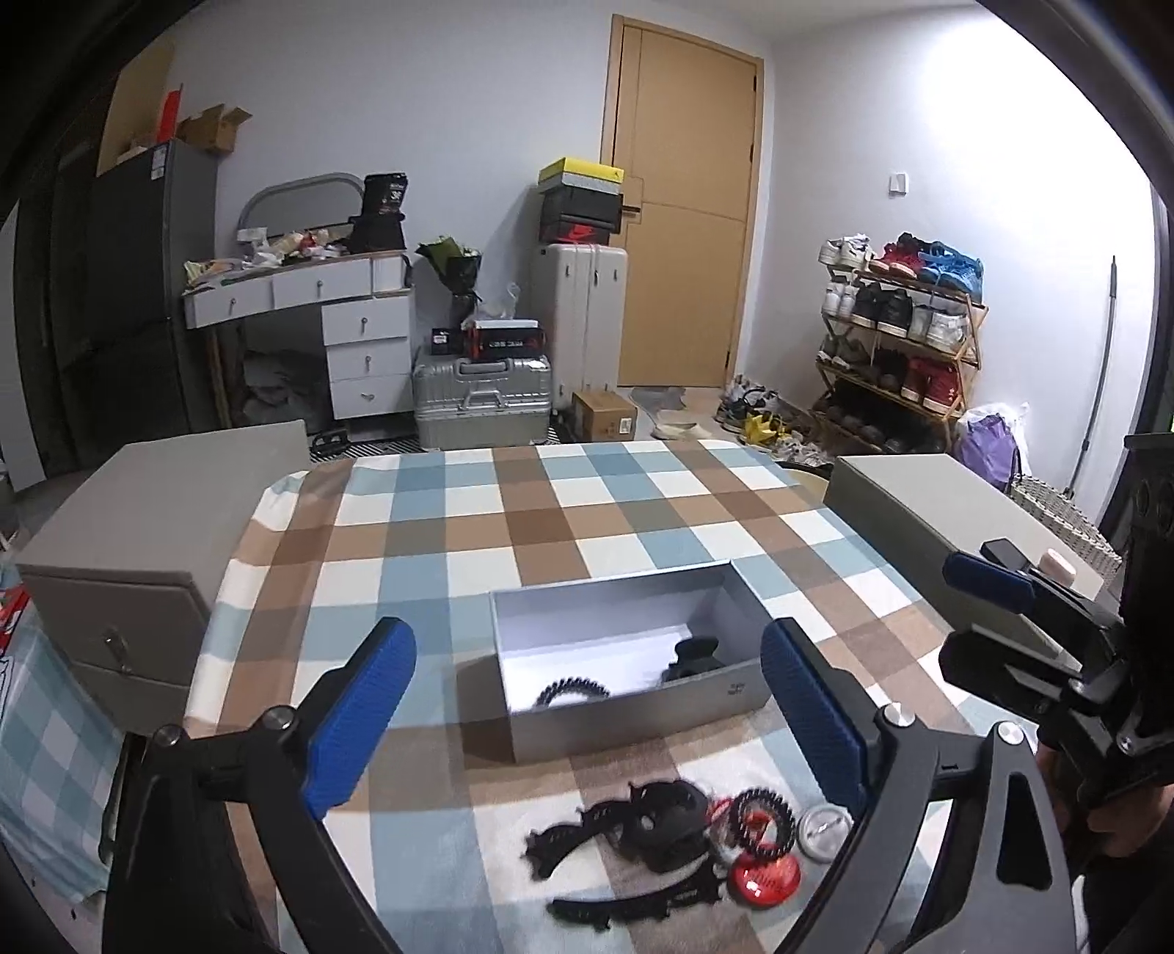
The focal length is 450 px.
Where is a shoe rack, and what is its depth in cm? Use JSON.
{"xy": [829, 369], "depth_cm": 157.3}
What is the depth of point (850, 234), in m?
1.53
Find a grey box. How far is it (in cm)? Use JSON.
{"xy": [617, 630], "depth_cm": 33.5}
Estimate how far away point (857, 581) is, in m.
0.41
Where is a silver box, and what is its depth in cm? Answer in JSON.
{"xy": [467, 402], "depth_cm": 145.8}
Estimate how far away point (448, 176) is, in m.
1.56
